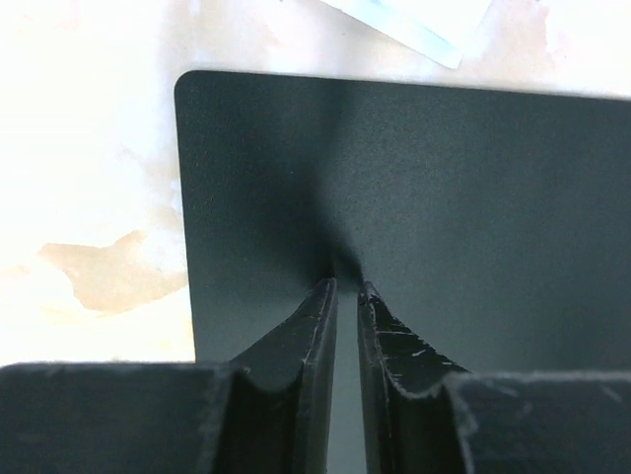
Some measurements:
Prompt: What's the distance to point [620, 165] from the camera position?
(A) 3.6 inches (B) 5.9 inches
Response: B

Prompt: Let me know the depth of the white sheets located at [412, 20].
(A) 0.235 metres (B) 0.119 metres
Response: B

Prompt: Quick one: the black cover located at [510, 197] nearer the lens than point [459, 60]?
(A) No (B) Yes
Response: A

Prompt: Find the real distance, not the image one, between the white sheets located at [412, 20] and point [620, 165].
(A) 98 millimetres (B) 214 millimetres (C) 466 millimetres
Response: A

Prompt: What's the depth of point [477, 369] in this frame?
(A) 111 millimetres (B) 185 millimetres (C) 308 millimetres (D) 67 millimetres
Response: B

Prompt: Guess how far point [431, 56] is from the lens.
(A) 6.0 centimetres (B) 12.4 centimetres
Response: B

